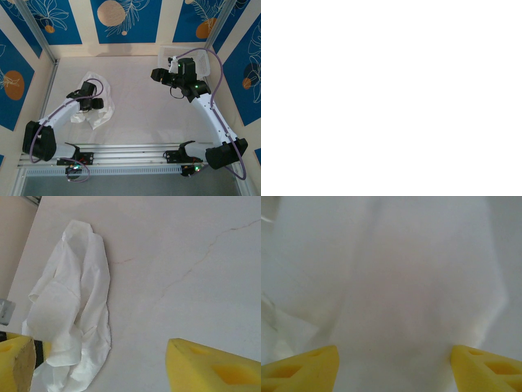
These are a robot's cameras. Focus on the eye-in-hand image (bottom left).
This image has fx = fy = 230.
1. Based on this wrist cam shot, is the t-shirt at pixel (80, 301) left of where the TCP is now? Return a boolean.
True
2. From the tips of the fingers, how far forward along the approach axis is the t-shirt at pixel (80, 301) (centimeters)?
31.6 centimeters.
